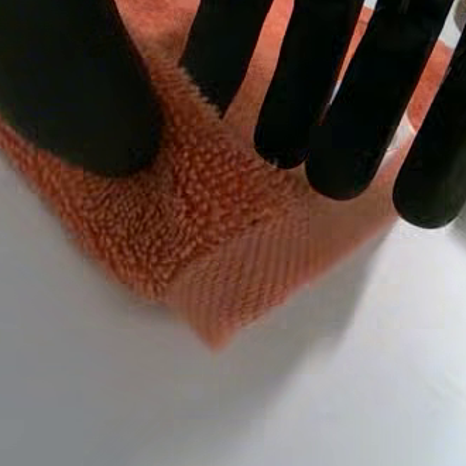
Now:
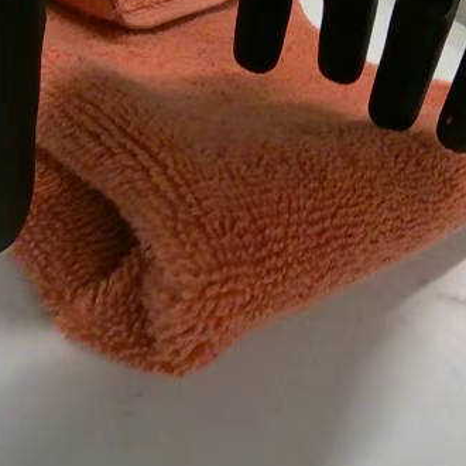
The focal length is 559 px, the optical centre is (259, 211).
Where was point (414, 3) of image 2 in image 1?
moved
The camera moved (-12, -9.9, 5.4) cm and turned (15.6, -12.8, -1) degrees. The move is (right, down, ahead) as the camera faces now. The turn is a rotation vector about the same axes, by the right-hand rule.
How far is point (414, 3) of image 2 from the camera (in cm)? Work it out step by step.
In image 1: it moved, so can't triangulate
Estimated depth ≈ 12.3 cm
